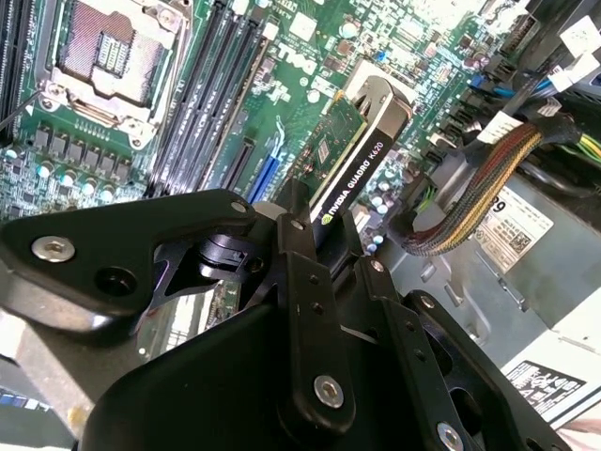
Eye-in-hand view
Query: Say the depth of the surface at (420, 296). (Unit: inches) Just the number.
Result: 5
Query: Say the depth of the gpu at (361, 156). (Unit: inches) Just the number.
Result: 5
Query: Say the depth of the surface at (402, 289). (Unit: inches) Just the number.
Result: 11
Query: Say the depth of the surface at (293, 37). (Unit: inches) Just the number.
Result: 9
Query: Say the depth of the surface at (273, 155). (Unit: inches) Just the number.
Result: 10
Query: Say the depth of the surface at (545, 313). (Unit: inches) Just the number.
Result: 7
